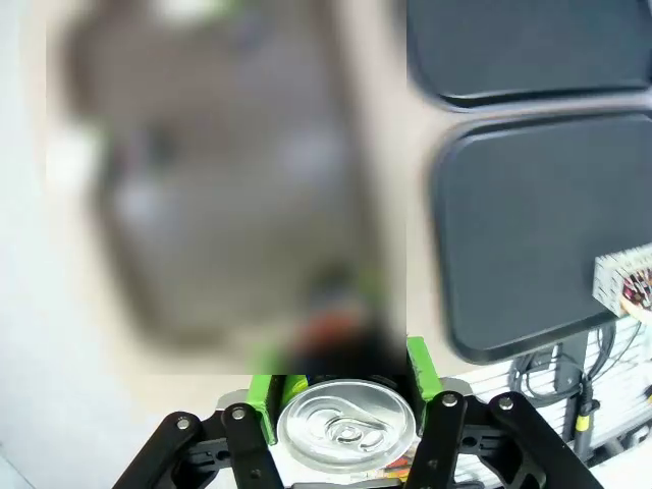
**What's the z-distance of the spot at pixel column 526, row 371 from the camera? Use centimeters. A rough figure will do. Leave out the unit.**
55

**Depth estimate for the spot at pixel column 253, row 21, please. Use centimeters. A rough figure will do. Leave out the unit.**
29

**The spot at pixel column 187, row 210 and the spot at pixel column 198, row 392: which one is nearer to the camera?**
spot at pixel column 187, row 210

